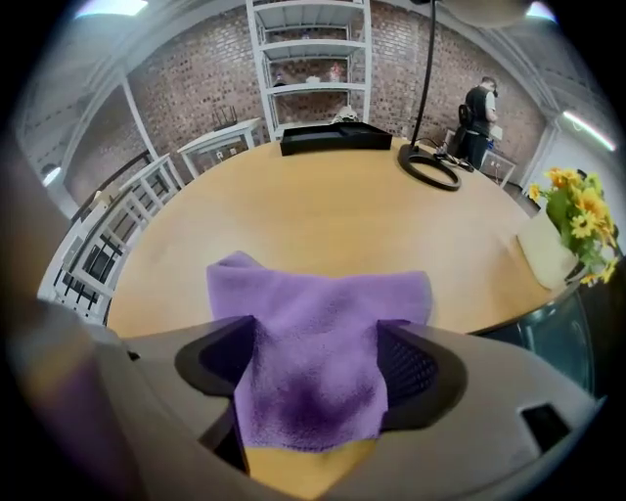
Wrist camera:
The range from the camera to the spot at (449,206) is 16.0 centimeters.
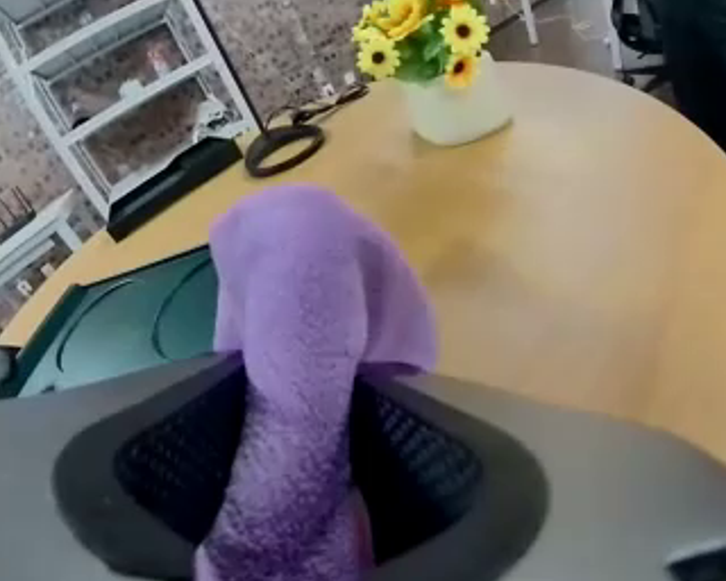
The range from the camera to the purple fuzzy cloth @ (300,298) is 9.7 centimeters.
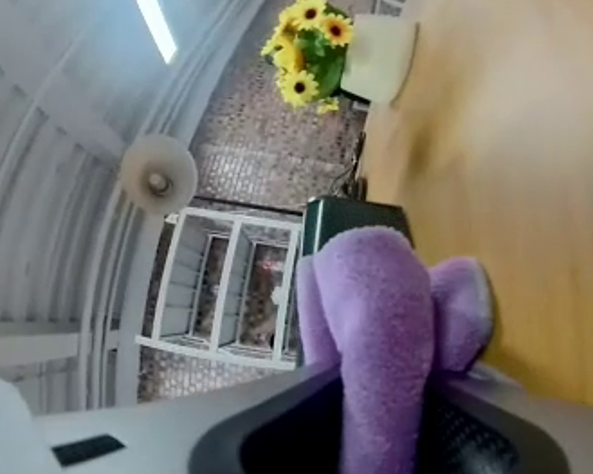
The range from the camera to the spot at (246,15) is 335.0 centimeters.
